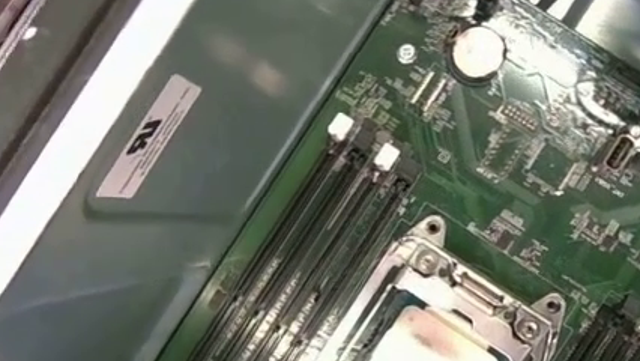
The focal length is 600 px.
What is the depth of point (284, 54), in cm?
17.2
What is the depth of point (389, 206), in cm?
23.2
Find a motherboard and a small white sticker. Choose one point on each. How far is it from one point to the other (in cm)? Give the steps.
Motherboard: at (505, 233), depth ~ 23.4 cm
Small white sticker: at (166, 115), depth ~ 12.8 cm
Difference across the image ~ 9.9 cm
Depth difference = 23.4 - 12.8 = 10.6 cm
Distance = sqrt(difference across the image**2 + depth difference**2) = sqrt(9.9**2 + 10.6**2) = 14.5 cm
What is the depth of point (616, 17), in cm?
24.9
